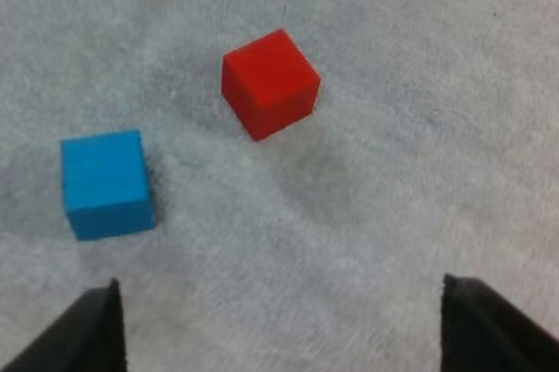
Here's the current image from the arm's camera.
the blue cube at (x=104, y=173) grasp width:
1.5 inches
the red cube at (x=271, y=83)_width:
1.9 inches
